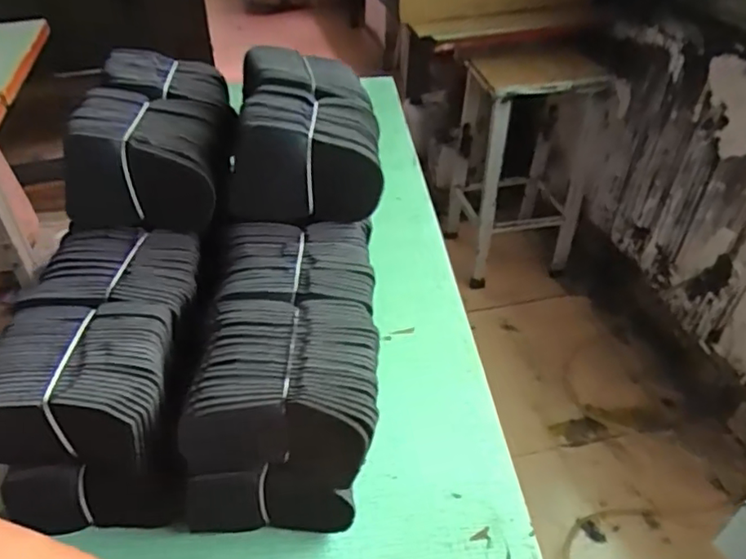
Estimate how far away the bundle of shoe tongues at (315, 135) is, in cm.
66.1
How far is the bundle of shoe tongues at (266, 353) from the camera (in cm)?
54.5
